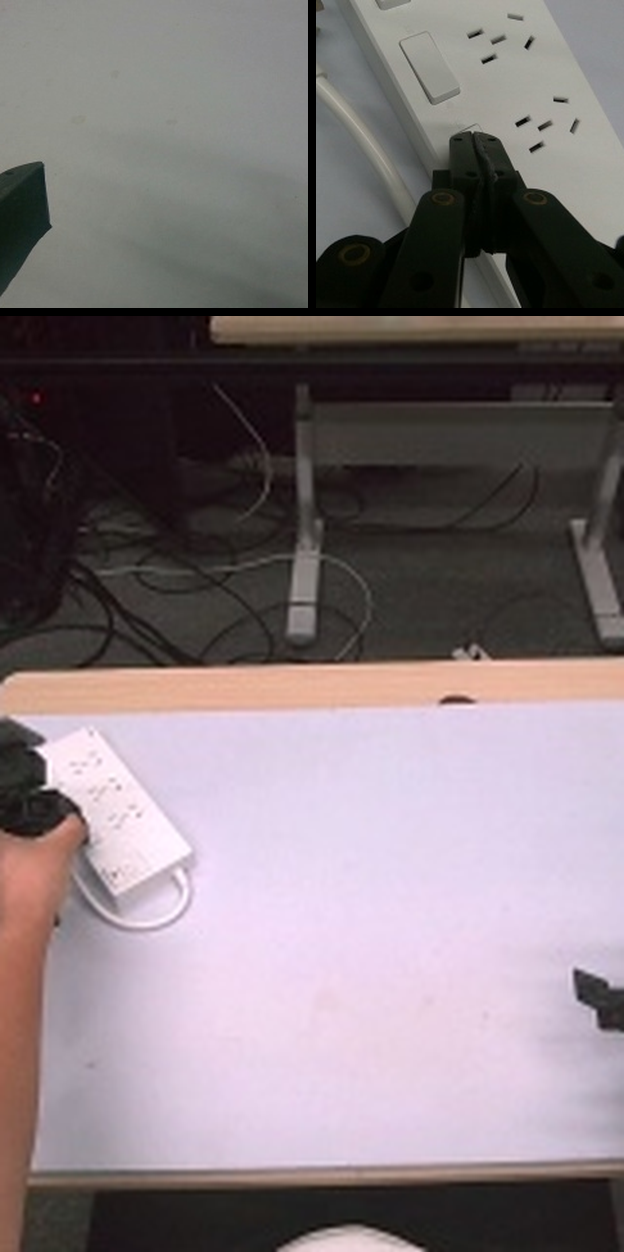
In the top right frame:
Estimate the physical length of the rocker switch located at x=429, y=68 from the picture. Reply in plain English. At full length, the rocker switch located at x=429, y=68 measures close to 3.0 cm.
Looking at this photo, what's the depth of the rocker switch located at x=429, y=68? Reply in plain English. The depth of the rocker switch located at x=429, y=68 is 11.4 cm.
